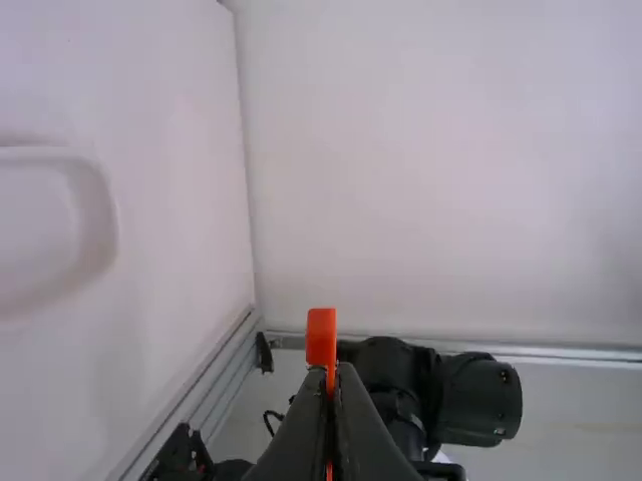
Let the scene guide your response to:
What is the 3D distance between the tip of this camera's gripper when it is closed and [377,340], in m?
0.229

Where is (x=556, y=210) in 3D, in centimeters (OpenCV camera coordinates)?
(50.2, -7.4, 86.2)

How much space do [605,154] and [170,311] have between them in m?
0.904

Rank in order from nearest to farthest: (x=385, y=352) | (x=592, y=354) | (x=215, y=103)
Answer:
(x=385, y=352) → (x=215, y=103) → (x=592, y=354)

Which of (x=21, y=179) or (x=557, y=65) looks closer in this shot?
(x=21, y=179)

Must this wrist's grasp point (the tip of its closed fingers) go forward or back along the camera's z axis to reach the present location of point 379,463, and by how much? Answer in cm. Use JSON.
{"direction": "back", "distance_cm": 4.0}

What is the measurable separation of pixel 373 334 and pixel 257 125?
1.929ft

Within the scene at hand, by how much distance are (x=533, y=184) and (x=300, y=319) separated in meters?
0.634

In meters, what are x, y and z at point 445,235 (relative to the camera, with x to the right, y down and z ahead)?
(0.271, -0.020, 0.914)

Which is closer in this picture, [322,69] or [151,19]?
[151,19]

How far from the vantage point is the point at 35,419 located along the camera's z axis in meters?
0.385

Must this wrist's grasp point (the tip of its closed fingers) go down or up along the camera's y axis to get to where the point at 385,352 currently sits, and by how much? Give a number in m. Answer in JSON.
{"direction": "down", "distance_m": 0.050}

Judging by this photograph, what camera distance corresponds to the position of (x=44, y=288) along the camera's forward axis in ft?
1.262

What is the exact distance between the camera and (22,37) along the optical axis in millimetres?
368

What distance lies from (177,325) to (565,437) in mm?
880

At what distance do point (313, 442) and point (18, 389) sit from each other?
0.435m

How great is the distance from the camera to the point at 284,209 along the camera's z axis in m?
0.947

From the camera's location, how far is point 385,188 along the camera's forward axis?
0.901m

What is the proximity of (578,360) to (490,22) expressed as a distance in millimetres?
786

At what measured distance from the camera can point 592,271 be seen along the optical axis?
88.8 centimetres

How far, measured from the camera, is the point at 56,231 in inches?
15.85

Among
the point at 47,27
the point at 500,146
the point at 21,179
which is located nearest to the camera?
the point at 21,179

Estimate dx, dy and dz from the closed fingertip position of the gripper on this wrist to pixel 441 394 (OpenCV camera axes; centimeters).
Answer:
(8.2, 7.6, 19.1)

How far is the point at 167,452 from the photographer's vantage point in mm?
547

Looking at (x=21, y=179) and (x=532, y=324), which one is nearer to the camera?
(x=21, y=179)

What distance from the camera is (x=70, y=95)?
42.3 cm

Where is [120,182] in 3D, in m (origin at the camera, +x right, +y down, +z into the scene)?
(-0.270, -0.080, 0.503)
